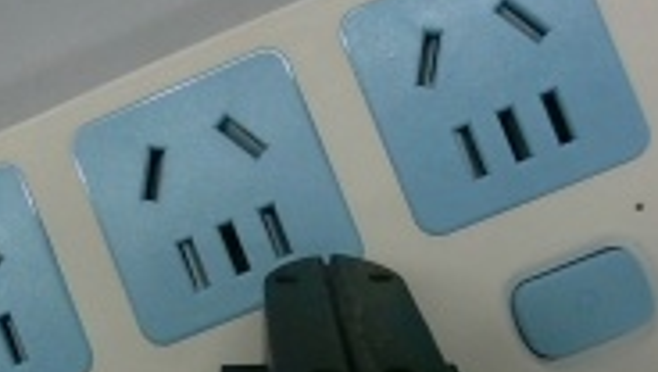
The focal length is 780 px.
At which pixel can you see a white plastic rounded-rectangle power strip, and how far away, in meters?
(223, 270), 0.110 meters

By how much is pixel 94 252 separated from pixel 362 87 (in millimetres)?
45

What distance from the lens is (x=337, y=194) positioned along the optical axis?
111mm

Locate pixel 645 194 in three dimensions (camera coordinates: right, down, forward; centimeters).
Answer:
(4.3, 0.2, 11.0)

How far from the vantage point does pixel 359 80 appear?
0.368 feet

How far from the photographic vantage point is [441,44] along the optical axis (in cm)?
11.3

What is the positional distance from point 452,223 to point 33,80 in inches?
3.29

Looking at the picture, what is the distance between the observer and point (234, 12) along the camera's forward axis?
14.5 centimetres

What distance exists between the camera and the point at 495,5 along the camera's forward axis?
113 millimetres

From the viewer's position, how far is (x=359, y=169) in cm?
11.1

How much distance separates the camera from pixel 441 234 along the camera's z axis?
4.33 inches

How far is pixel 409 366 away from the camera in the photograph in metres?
0.076

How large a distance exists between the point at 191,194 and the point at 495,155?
0.141ft

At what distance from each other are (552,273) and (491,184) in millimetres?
15

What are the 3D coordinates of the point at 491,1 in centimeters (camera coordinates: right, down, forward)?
(2.2, -2.5, 11.3)
